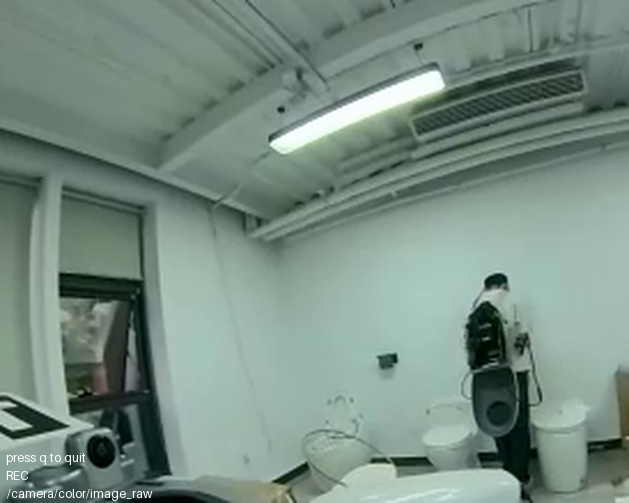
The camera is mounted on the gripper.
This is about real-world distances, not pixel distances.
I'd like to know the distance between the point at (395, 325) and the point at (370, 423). Approx. 97 centimeters.
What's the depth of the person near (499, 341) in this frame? Approx. 193 centimeters.
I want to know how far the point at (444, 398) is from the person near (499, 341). Approx. 92 centimeters.
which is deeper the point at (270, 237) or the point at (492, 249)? The point at (270, 237).
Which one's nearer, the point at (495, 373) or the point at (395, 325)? The point at (495, 373).
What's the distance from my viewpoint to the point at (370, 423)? Approx. 290 centimeters.
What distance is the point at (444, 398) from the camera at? Approx. 256 centimeters.
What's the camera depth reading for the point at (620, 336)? Approx. 196 centimeters.
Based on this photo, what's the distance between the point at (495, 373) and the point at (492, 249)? Approx. 115 centimeters.
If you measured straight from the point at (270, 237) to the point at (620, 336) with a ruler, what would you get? Approx. 329 centimeters.
